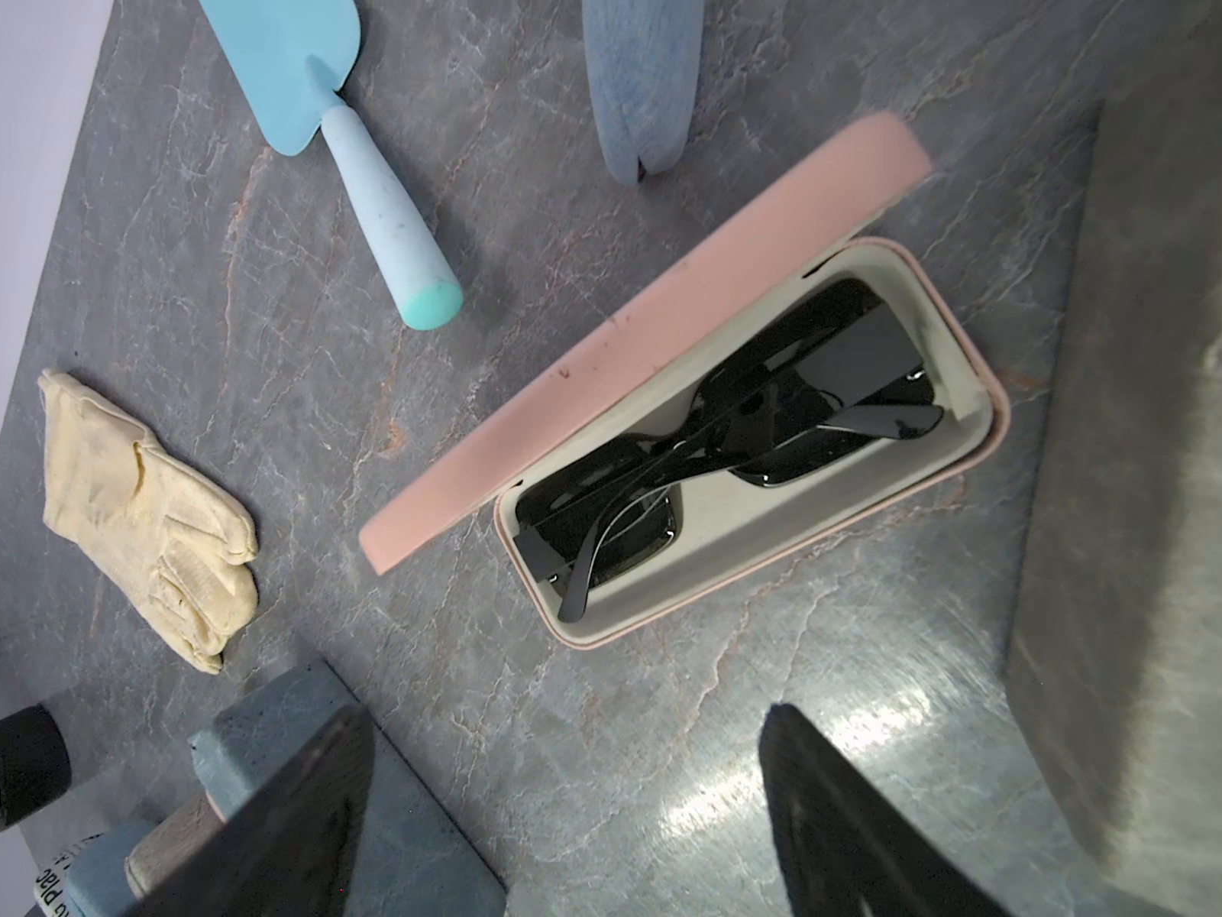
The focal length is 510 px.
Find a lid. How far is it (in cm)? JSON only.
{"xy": [835, 192], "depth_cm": 8.9}
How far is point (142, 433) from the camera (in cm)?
34.0
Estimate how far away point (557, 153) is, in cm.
19.3
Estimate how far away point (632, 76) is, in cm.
14.2
